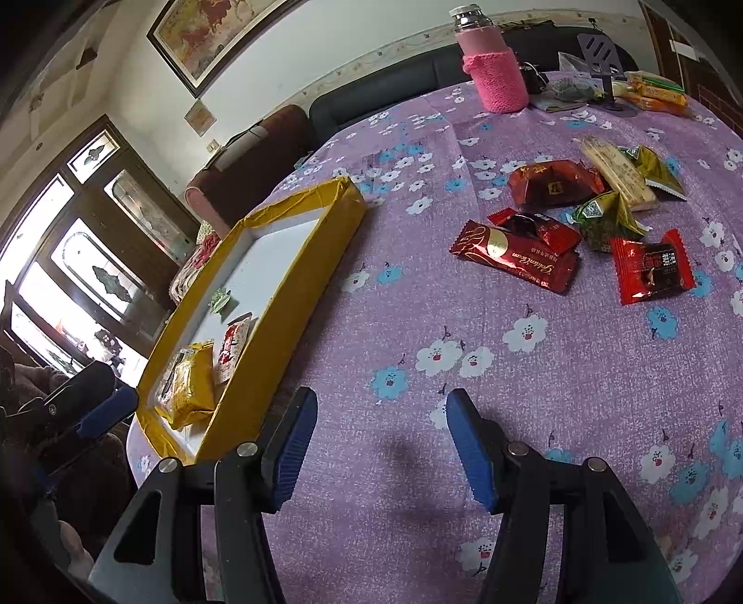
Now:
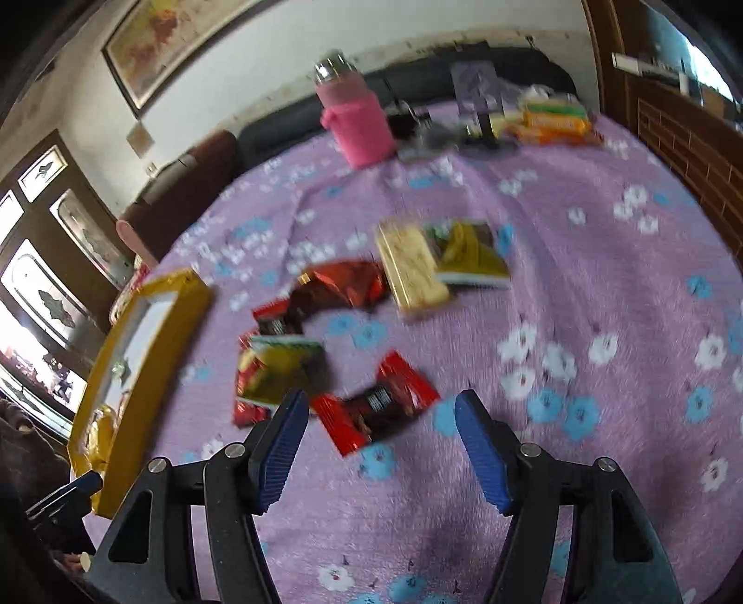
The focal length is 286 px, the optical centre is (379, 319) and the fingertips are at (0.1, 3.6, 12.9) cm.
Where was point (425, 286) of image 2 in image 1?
[639, 188]
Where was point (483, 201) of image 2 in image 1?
[641, 141]
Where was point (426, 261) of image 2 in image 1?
[631, 170]
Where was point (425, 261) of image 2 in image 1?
[631, 170]
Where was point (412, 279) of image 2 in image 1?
[628, 181]
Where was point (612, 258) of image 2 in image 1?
[735, 194]
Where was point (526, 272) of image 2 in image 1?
[699, 190]
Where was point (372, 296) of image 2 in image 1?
[596, 191]
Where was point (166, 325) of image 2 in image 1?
[322, 229]
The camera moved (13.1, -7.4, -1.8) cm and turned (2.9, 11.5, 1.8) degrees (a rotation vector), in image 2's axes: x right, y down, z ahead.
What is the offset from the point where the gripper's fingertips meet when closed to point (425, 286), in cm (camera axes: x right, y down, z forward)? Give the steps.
Match in image 1: (639, 188)
Lens distortion: too large to triangulate
Depth ≈ 18.7 cm
Right of the camera = (x − centre x) × depth ÷ focal length = (425 − 379) × 18.7 ÷ 286 = 3.0 cm
Down from the camera = (y − centre y) × depth ÷ focal length = (286 − 319) × 18.7 ÷ 286 = -2.2 cm
Offset = (right, down, depth) − fingertips = (3.0, -2.2, 18.7) − (0.1, 3.6, 12.9) = (2.9, -5.8, 5.8) cm
Would closing now pinch that exact spot? no
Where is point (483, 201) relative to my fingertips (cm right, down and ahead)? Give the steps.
Match in image 1: (641, 141)
Lens distortion: too large to triangulate
Depth ≈ 22.3 cm
Right of the camera ≈ 9.1 cm
Down from the camera ≈ -10.3 cm
Offset = (right, down, depth) − fingertips = (9.1, -10.3, 22.3) − (0.1, 3.6, 12.9) = (9.0, -13.9, 9.4) cm
Would closing now pinch that exact spot? no
